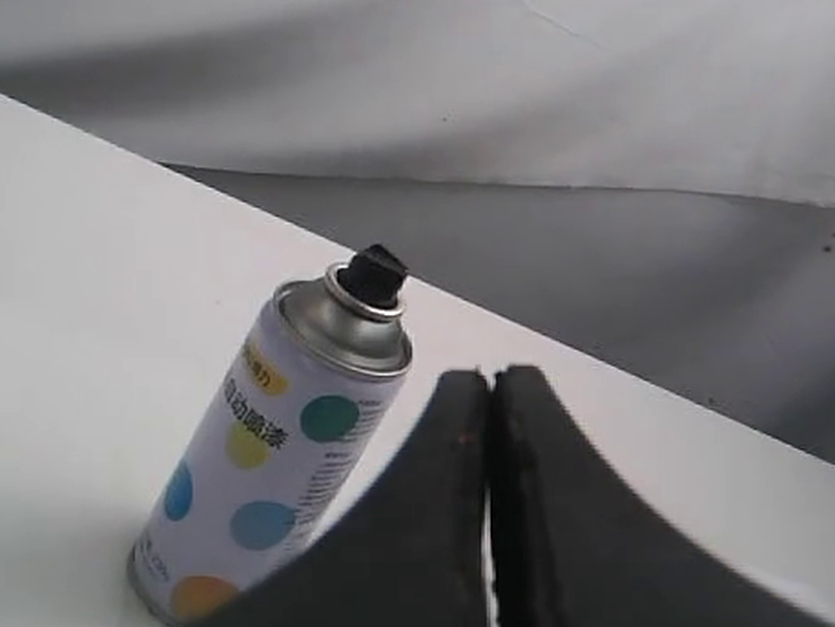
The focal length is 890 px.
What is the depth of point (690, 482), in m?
0.668
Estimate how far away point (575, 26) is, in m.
0.920
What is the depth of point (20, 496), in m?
0.360
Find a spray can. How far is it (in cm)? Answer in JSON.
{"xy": [268, 460], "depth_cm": 32.0}
